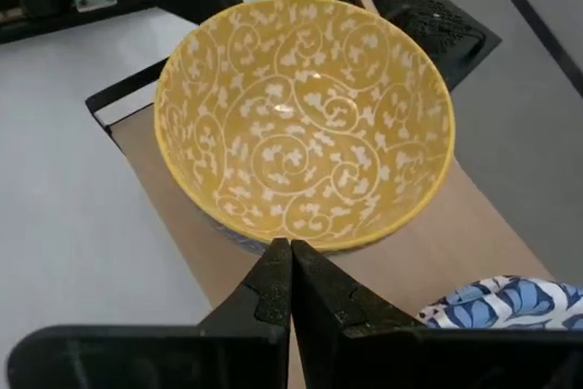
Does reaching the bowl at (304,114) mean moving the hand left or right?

right

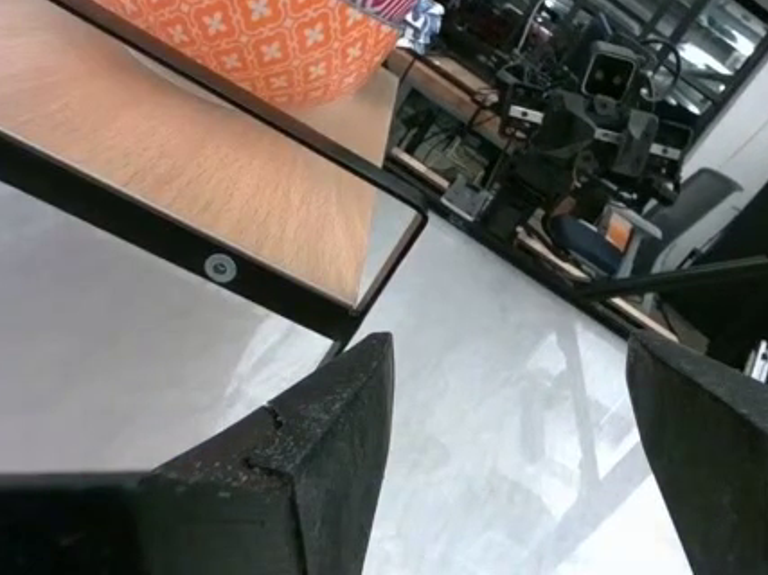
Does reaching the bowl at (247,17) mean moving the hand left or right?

left

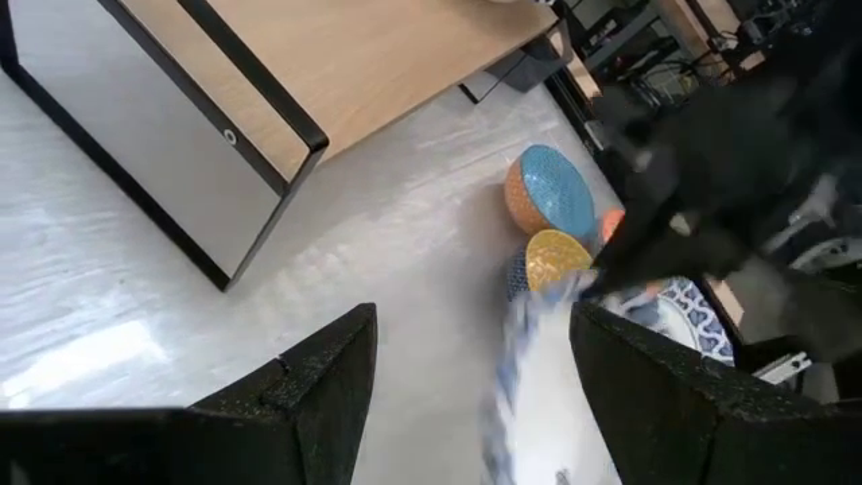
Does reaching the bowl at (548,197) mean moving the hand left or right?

right

